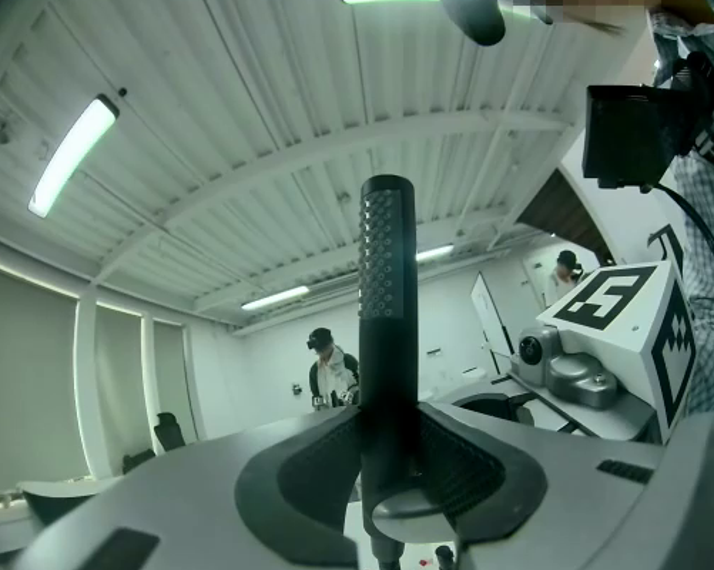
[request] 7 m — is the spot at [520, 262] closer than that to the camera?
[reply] yes
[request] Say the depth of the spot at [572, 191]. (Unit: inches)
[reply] 80.6 in
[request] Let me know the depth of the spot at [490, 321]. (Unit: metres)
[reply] 2.083 m
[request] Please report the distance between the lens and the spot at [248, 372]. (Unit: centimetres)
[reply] 437.1 cm
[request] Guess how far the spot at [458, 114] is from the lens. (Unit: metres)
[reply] 1.443 m
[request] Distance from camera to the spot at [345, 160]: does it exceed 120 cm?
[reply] yes
